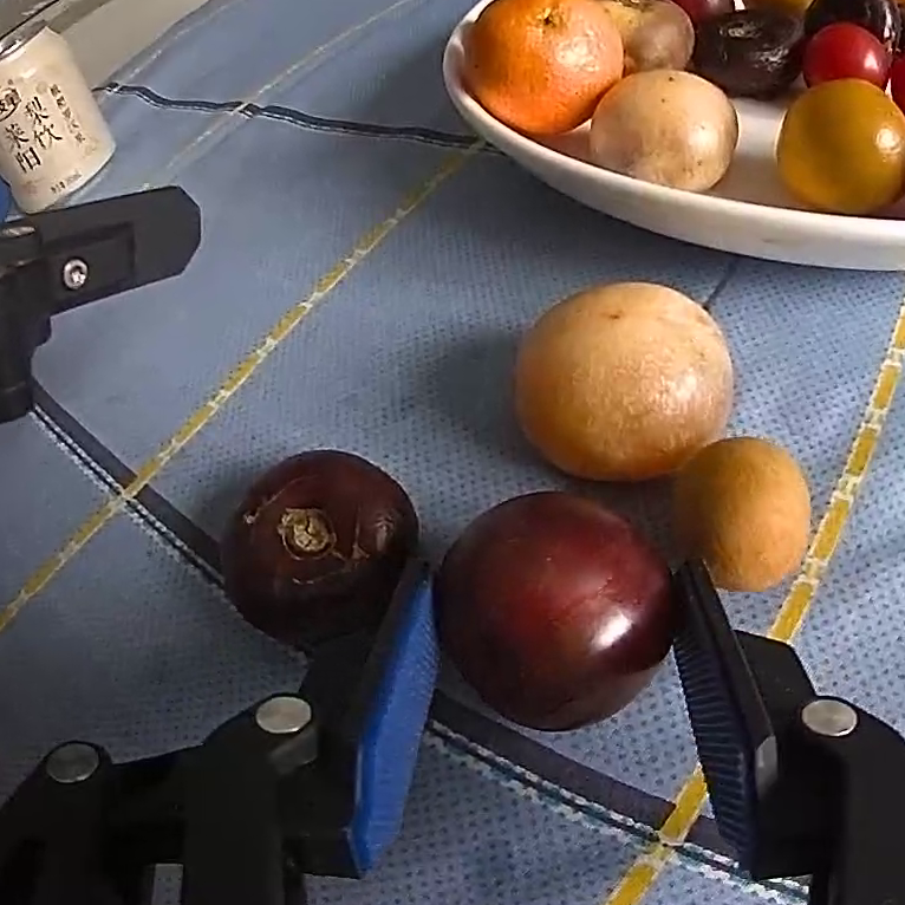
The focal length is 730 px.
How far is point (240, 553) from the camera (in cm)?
13.4
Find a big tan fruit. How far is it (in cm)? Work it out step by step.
Position in the image: (624, 371)
Opposite edges: (515, 381), (733, 381)
Size in pixels = 733 - 515 = 218 px
True size ~ 4.4 cm
Depth = focal length * true size / size in pixels = 730 * 4.4 / 218 = 14.7 cm
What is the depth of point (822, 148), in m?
0.171
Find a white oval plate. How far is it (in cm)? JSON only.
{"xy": [748, 216], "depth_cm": 15.1}
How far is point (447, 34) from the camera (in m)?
0.334
